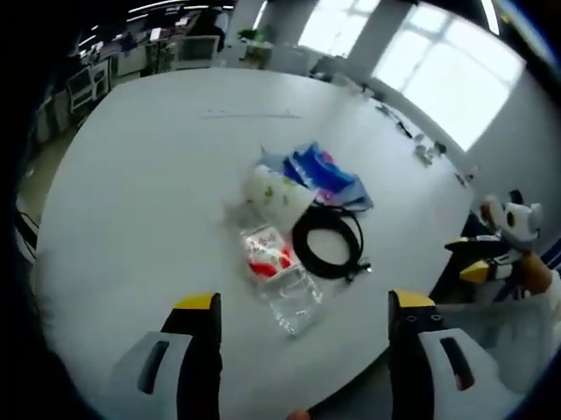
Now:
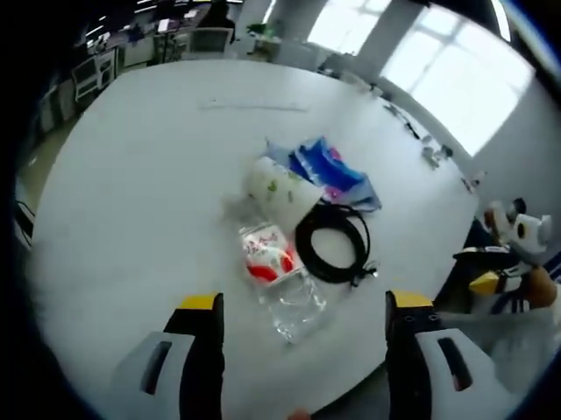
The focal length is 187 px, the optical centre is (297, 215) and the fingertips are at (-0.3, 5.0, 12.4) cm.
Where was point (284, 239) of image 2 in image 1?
[281, 239]
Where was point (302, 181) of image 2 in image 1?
[296, 186]
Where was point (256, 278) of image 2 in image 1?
[257, 275]
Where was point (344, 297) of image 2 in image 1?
[339, 292]
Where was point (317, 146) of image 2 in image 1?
[310, 151]
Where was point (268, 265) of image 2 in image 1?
[268, 262]
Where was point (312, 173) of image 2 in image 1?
[306, 178]
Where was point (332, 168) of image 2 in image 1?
[324, 171]
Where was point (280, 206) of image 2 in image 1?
[276, 210]
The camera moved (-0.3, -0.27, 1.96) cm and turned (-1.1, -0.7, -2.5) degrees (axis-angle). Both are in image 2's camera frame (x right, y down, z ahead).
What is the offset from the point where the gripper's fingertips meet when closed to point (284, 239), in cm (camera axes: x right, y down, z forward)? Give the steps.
In image 1: (281, 239)
Lens distortion: small
With the camera's turn undone = (281, 239) rotated by (1.1, 0.7, 2.5) degrees = (282, 235)
Parallax in y = 235 - 239 = -4 px, too small to triangulate
Depth ≈ 18.0 cm
Right of the camera = (x - centre x) × depth / focal length = (284 - 297) × 18.0 / 187 = -1.3 cm
Down from the camera = (y - centre y) × depth / focal length = (239 - 215) × 18.0 / 187 = 2.3 cm
From the fingertips = (right, down, depth) - fingertips = (-1.3, 2.3, 18.0) - (-0.3, 5.0, 12.4) = (-1.0, -2.7, 5.6) cm
Between the fingers? no
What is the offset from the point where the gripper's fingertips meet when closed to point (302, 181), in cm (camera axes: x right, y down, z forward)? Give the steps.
In image 1: (296, 186)
Lens distortion: small
With the camera's turn undone = (296, 186) rotated by (1.1, 0.7, 2.5) degrees = (300, 182)
Parallax in x = 300 - 302 = -2 px, too small to triangulate
Depth ≈ 20.9 cm
Right of the camera = (x - centre x) × depth / focal length = (302 - 297) × 20.9 / 187 = 0.6 cm
Down from the camera = (y - centre y) × depth / focal length = (181 - 215) × 20.9 / 187 = -3.8 cm
From the fingertips = (right, down, depth) - fingertips = (0.6, -3.8, 20.9) - (-0.3, 5.0, 12.4) = (0.9, -8.8, 8.5) cm
Between the fingers? no
